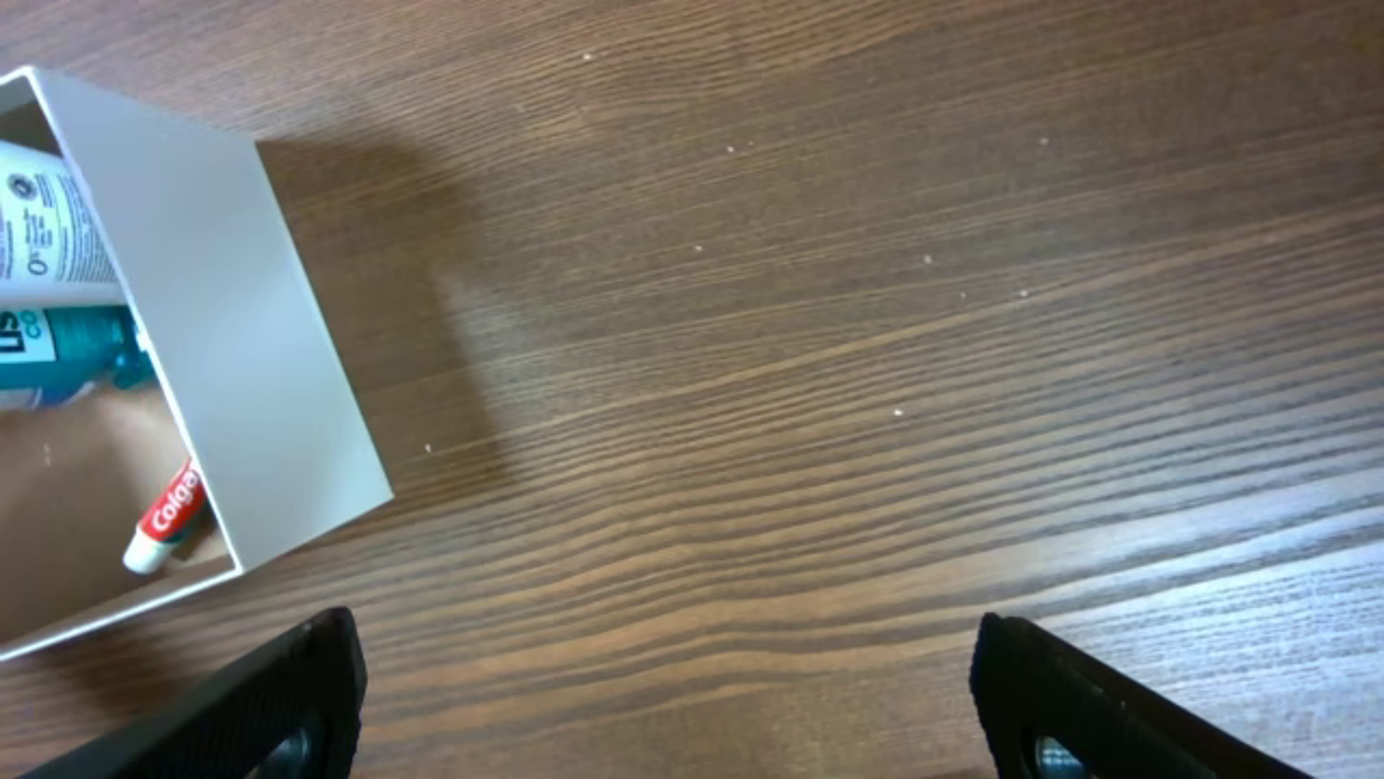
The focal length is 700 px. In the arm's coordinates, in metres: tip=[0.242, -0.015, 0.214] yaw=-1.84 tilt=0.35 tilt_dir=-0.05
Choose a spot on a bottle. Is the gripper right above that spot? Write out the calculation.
Bottle: at (55, 260)
Going straight down, the gripper lands at: (728, 418)
Offset right in the image ≈ -0.226 m
Offset up in the image ≈ 0.064 m
Image right, in the arm's axes = (cos(yaw), sin(yaw)) = (cos(-1.84), sin(-1.84)) = (-0.266, -0.964)
Image up, in the arm's axes = (-sin(yaw), cos(yaw)) = (0.964, -0.266)
Move = offset right × image right + offset up × image up = -0.226 × (-0.266, -0.964) + 0.064 × (0.964, -0.266) = (0.122, 0.201) m
Goal = tip + move = (0.242, -0.015) + (0.122, 0.201) = (0.364, 0.186) m
Length of the move = √(0.122² + 0.201²) = 0.235 m
Lined up (within 0.02 m)? 0.235 ≥ 0.02, so no
